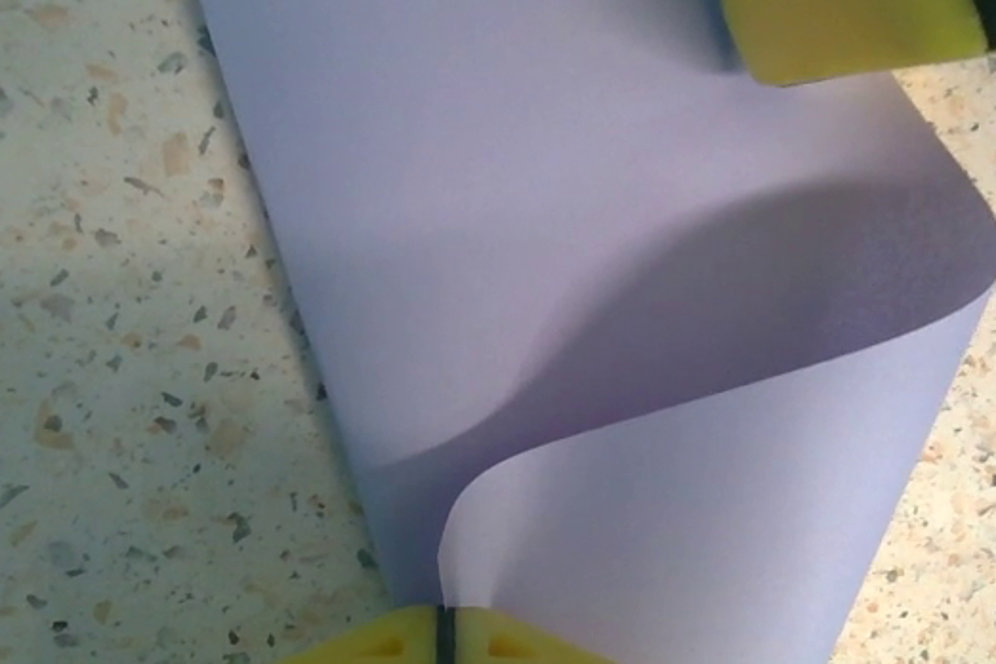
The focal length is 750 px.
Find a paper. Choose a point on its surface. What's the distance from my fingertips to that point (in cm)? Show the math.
Where the fingertips would meet: pixel (447, 649), depth ≈ 9.3 cm
Paper: pixel (642, 302), depth ≈ 10.4 cm
Ahead = object depth - fingertip depth = 10.4 - 9.3 = 1.1 cm
Right of the fingertips ≈ 2.8 cm
Down from the fingertips ≈ -4.5 cm
Total distance = √(ahead² + right² + down²) = √(1.1² + 2.8² + (-4.5)²) = 5.4 cm
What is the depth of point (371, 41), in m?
0.095
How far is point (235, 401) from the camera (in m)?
0.095
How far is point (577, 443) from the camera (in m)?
0.101
